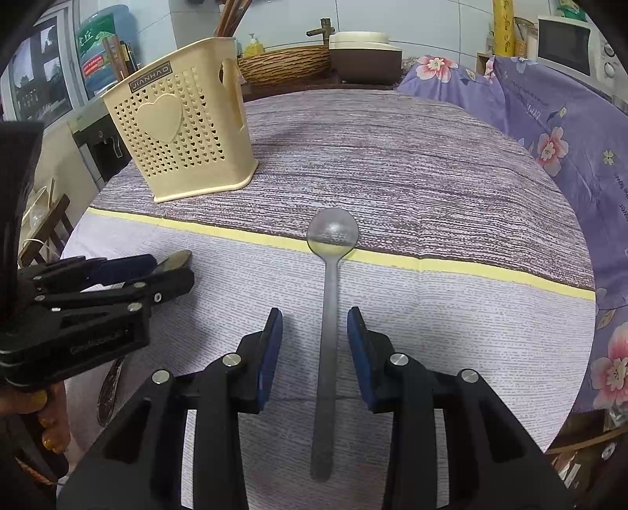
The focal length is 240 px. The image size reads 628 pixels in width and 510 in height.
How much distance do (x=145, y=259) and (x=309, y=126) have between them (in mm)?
296

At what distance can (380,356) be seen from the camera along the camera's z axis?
79mm

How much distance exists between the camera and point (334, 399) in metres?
0.099

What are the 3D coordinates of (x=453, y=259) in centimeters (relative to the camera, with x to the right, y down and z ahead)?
(9.3, 0.4, 14.4)

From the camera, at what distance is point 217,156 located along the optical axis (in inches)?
8.09

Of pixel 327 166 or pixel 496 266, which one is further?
pixel 327 166

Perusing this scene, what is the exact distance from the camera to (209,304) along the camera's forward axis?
144mm

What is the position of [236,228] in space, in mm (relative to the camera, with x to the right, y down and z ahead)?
(-64, -21, 191)

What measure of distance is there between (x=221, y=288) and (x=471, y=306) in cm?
15.9

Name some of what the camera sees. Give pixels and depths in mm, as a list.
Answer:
- grey spoon [329,314]: 130 mm
- round table [431,165]: 228 mm
- wicker basket [283,63]: 620 mm

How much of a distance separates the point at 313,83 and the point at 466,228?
2.481ft

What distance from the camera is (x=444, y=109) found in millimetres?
365

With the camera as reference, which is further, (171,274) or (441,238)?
(441,238)

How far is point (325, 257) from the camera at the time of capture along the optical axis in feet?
0.516

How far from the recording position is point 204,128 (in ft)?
0.598

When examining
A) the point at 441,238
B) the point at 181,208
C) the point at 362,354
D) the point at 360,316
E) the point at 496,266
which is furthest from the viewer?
the point at 181,208

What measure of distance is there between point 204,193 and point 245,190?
0.162 ft

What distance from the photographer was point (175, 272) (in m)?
0.136
